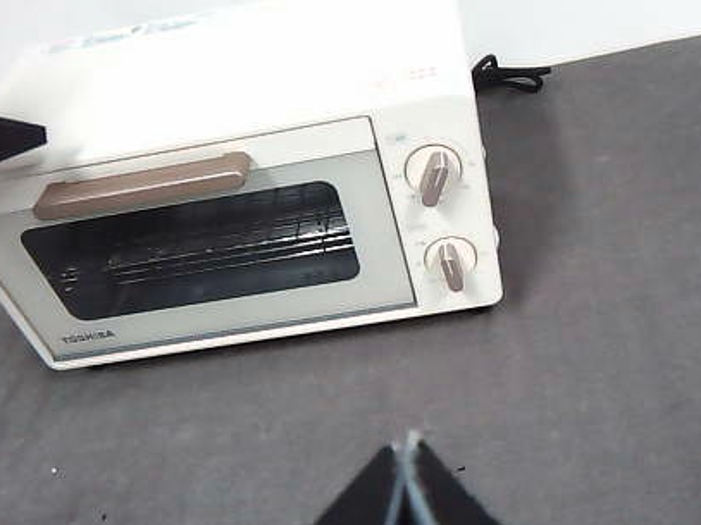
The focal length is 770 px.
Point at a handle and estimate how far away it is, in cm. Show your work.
Location: (186, 181)
Edge pixels: (34, 206), (248, 169)
Apparent size = sqrt((248 - 34)**2 + (206 - 169)**2) = 217 px
Real size ~ 13.4 cm
Distance from the camera = focal length * real size / apparent size = 770 * 13.4 / 217 = 47.5 cm
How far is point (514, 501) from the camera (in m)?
0.485
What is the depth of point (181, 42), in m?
0.589
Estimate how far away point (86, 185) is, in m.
0.486
